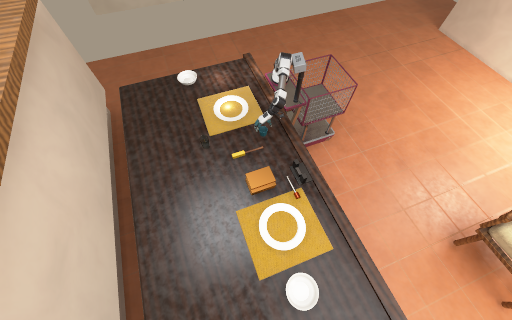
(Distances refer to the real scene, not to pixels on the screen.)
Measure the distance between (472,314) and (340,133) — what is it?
84.00 inches

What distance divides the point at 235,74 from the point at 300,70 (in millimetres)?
734

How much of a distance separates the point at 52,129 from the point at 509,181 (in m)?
4.286

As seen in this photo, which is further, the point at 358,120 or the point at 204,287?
the point at 358,120

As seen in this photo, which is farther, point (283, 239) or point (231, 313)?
point (283, 239)

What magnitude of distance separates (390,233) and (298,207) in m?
1.449

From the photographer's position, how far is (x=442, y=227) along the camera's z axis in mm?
2407

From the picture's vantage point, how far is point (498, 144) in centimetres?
295.3

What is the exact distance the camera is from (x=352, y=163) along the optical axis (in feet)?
9.175

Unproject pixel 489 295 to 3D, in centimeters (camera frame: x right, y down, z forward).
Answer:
(212.7, 123.4, 209.4)

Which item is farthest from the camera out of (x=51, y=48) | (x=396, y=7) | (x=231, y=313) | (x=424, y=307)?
(x=396, y=7)

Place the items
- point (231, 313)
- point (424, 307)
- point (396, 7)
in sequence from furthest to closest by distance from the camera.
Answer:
point (396, 7), point (424, 307), point (231, 313)

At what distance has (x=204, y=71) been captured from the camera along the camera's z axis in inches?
88.87

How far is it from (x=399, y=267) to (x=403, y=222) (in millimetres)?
470

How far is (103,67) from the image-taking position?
3.678 metres

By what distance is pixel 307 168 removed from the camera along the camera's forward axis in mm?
1686

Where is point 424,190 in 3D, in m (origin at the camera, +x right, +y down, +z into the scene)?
(1.920, 0.348, 2.620)

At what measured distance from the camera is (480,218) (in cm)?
245.8

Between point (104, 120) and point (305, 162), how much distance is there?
5.326 ft

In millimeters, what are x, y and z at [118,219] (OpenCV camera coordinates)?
(-1453, 629, 2430)

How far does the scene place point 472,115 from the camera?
320.3 centimetres

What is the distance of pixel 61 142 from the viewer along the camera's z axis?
1197 millimetres
